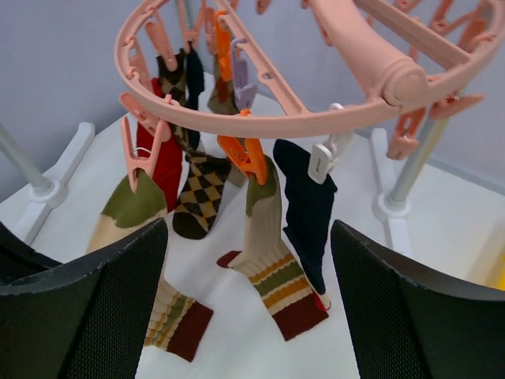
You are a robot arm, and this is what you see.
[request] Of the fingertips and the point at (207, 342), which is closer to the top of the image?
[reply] the fingertips
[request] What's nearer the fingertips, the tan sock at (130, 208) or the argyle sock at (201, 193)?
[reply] the tan sock
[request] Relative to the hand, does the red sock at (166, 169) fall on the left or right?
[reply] left
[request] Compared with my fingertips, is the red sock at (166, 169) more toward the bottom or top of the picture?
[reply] top
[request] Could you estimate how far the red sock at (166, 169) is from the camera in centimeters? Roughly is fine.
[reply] about 45 centimetres
